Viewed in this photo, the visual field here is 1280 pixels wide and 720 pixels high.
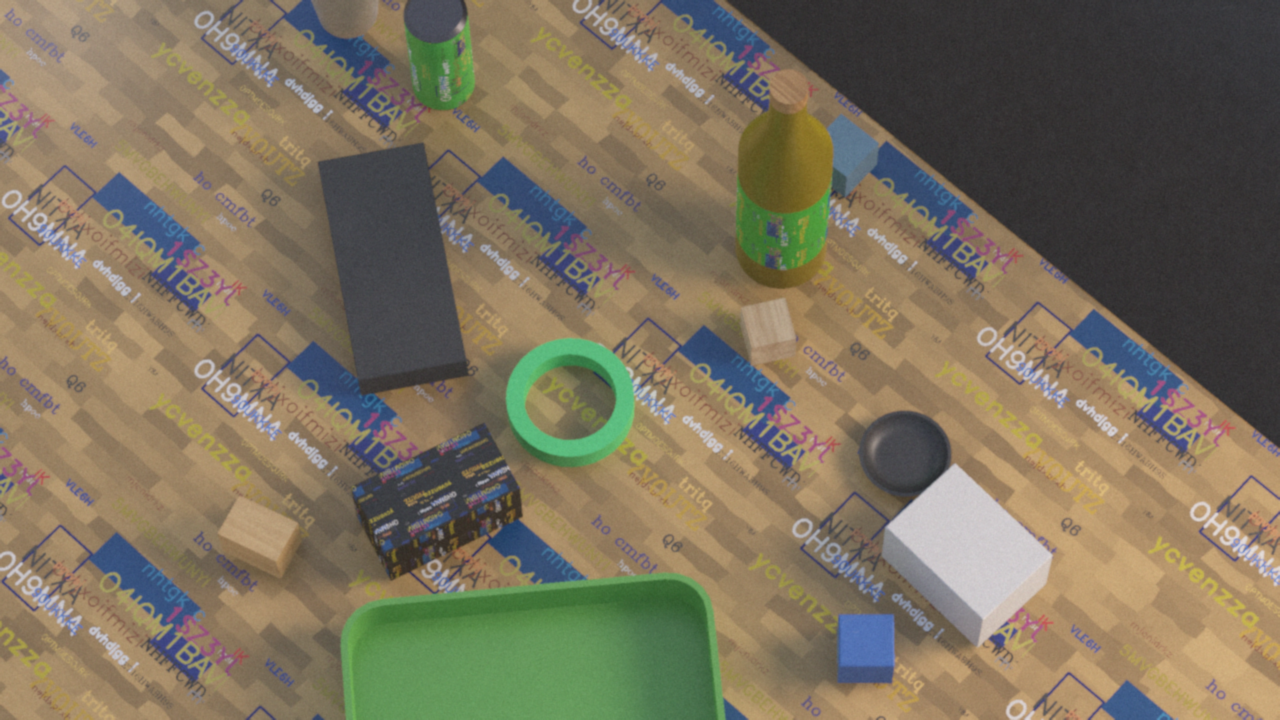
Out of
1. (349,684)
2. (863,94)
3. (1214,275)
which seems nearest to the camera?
(349,684)

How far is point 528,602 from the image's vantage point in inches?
134.22

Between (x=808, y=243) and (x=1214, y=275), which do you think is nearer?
(x=808, y=243)

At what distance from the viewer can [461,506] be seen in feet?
11.131

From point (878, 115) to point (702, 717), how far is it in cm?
118.8

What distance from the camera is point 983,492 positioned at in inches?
133.50

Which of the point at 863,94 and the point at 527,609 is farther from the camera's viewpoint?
the point at 863,94

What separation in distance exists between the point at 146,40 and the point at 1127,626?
97.1 centimetres

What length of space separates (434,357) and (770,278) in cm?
28.7

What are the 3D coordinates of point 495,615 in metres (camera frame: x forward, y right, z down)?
(3.424, -0.116, 0.206)

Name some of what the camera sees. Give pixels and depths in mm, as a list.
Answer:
- block (260,536): 3412 mm
- box (437,501): 3395 mm

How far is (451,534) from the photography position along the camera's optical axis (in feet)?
11.201

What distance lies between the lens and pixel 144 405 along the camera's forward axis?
11.487 feet

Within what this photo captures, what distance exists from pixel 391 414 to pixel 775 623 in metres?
0.363

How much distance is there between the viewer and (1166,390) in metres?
3.498

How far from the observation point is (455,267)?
3.547 m

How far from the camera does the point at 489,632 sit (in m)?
3.419

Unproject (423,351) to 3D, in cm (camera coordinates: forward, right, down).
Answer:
(348.0, -17.7, -0.7)
